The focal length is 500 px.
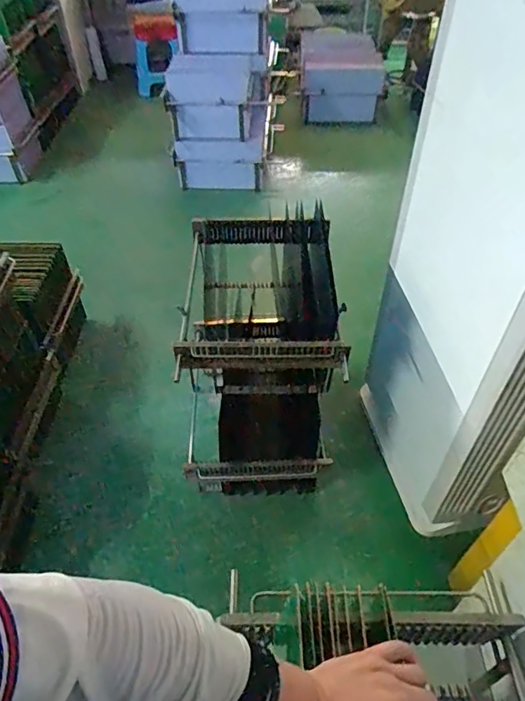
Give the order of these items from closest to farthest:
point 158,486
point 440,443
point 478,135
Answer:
point 478,135 < point 440,443 < point 158,486

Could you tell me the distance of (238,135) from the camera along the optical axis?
269.3 centimetres

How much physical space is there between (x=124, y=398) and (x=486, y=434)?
4.175ft

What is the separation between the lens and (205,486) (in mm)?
1673

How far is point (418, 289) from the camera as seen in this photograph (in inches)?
58.47

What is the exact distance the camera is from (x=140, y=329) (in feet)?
6.684

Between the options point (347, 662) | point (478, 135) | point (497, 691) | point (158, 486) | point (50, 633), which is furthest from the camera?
point (158, 486)

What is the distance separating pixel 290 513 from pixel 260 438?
0.341 metres

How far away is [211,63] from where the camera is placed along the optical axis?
8.307ft

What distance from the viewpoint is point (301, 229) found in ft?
5.054

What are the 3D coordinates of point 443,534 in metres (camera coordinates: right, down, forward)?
(0.547, 0.555, 1.521)

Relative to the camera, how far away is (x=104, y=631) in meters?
0.356

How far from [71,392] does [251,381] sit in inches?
32.54

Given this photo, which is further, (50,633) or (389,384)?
(389,384)

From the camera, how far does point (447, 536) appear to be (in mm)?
1531

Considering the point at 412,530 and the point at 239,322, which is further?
the point at 239,322

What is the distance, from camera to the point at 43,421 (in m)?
1.684

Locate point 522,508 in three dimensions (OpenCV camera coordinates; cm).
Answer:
(37.1, 22.5, 72.0)

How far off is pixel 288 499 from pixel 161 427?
0.599m

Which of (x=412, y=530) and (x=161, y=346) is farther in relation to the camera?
(x=161, y=346)

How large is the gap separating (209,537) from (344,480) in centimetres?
47.7

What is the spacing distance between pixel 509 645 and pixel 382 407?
41.09 inches

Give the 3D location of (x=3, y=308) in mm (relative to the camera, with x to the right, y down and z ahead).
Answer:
(-739, -119, 1442)
